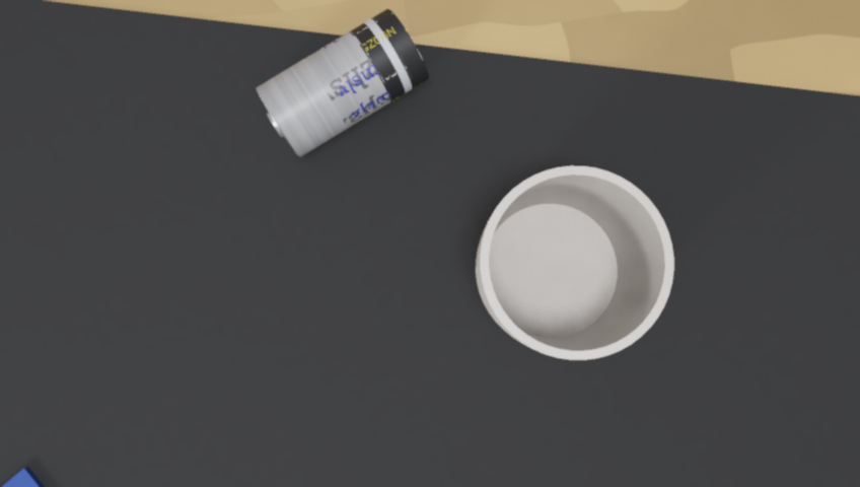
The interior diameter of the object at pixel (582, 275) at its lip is 2 inches.
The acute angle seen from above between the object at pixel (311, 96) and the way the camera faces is 54 degrees.
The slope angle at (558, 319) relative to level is 0 degrees.
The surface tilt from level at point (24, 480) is 1 degree.
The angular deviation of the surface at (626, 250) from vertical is 3 degrees.
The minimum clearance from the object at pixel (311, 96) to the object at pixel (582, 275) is 2 inches.
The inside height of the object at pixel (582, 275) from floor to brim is 2 inches.
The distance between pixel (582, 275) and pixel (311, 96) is 4 inches.
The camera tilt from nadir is 4 degrees.
